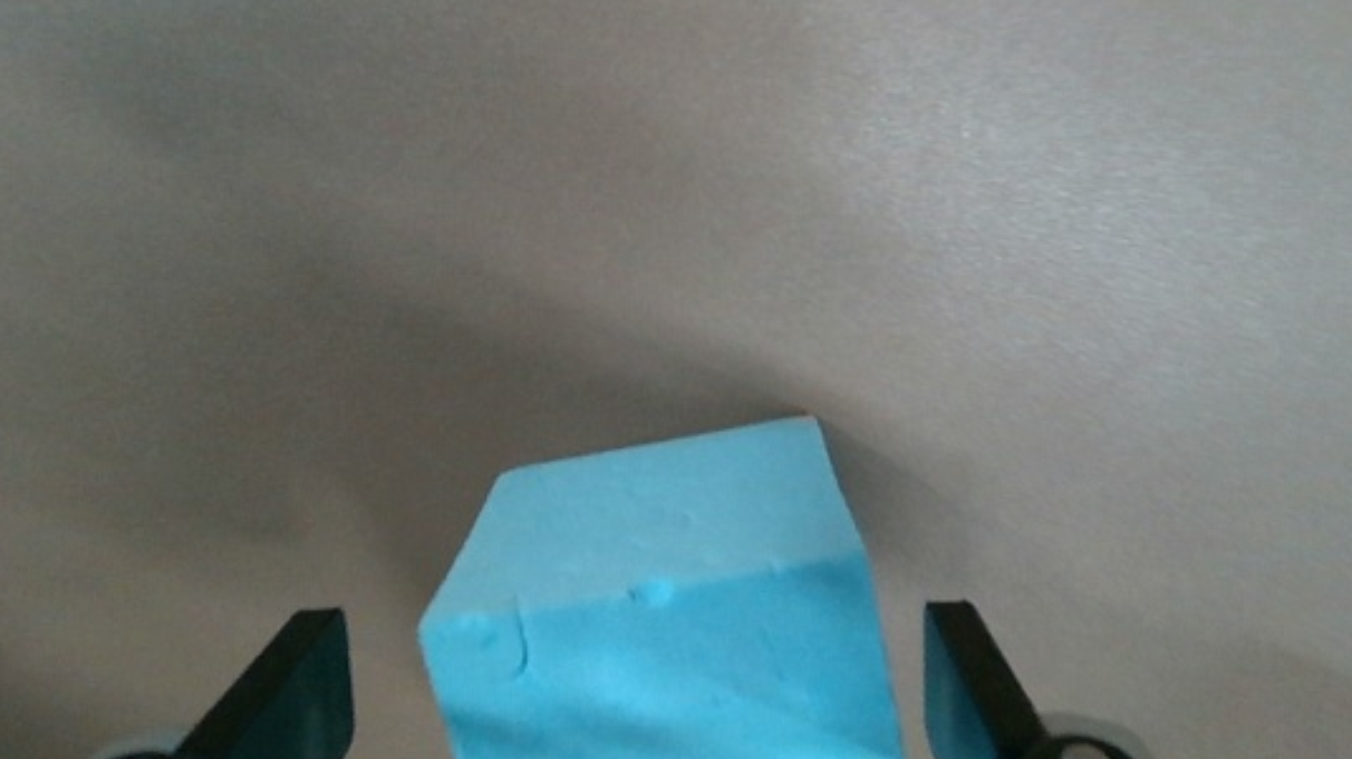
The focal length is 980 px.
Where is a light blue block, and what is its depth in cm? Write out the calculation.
Pixel: (652, 626)
Opposite edges: (445, 714), (879, 634)
Size in pixels = sqrt((879 - 445)^2 + (714 - 634)^2) = 441 px
Physical size: about 5.9 cm
Distance = focal length * physical size / size in pixels = 980 * 5.9 / 441 = 13.1 cm
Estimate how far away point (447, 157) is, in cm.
17.5
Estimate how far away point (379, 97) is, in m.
0.173
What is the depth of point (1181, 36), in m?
0.170
